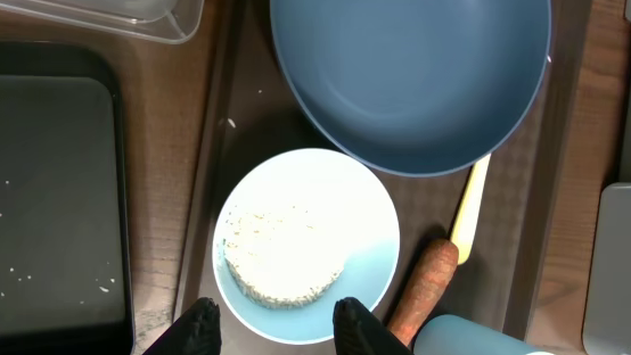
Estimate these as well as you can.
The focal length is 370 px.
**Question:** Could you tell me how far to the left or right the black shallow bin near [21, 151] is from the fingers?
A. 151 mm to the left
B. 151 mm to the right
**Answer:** A.

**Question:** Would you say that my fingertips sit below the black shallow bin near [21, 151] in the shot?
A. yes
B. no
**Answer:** A.

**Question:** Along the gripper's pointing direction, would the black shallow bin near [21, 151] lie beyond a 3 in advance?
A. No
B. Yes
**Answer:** B.

